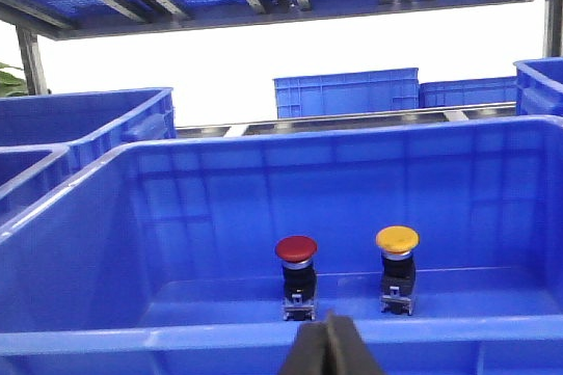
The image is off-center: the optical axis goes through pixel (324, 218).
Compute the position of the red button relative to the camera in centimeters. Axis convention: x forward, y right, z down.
(44.7, -2.4, 2.8)
